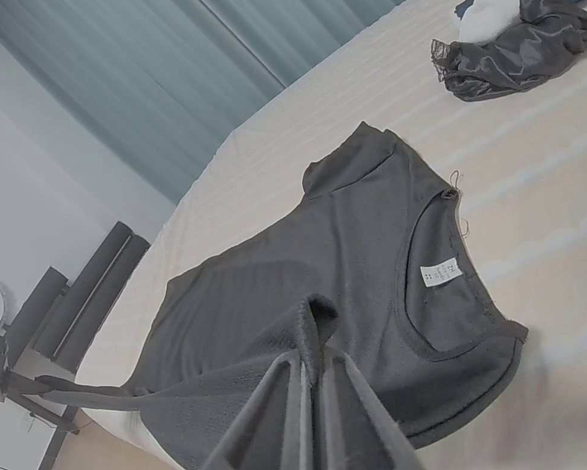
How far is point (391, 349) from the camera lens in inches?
9.09

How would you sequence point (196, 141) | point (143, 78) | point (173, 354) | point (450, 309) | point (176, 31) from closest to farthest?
point (450, 309)
point (173, 354)
point (176, 31)
point (143, 78)
point (196, 141)

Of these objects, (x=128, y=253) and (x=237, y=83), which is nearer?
(x=237, y=83)

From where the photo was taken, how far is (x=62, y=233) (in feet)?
6.895

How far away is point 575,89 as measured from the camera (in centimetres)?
22.4

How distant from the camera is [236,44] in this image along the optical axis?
1.569 metres

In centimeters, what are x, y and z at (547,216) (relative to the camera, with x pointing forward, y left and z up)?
(19.9, -19.6, 0.9)

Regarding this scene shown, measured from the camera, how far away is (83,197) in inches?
87.50

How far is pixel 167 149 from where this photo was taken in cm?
228.8

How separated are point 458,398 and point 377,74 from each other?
27.08 inches

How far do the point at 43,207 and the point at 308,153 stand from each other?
2403 mm

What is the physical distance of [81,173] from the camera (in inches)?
87.24

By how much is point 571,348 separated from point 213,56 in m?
1.995

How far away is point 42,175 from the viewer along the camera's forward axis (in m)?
2.022

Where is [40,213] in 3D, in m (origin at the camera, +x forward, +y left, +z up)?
(2.010, 1.947, 0.107)

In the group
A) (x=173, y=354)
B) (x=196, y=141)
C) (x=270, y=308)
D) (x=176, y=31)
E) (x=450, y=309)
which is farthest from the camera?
(x=196, y=141)

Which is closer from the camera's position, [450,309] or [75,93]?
[450,309]

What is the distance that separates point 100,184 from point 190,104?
1.087 metres

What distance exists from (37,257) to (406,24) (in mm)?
2692

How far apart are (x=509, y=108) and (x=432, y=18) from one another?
0.562 m

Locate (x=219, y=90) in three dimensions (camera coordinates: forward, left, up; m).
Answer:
(1.819, 0.480, 0.903)

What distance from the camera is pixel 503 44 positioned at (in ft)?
0.947
